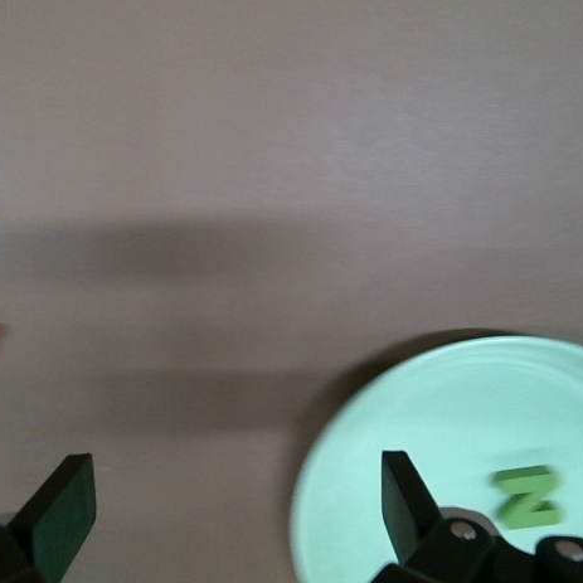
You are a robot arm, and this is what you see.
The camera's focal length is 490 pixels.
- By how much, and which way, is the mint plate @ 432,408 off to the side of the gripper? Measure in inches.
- About 3.7in right.
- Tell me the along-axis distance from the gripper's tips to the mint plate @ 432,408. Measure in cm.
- Looks like 8.2cm.
